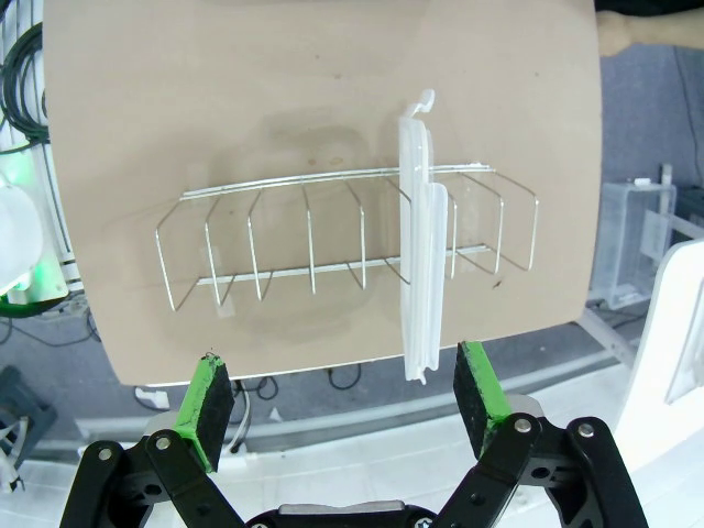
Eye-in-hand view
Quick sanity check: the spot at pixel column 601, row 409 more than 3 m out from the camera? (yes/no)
No.
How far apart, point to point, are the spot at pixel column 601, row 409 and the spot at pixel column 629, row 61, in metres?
1.525 m.
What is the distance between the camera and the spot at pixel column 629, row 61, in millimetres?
1204 mm.
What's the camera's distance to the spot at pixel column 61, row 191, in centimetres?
32.4 cm.
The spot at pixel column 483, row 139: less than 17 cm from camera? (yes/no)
No.
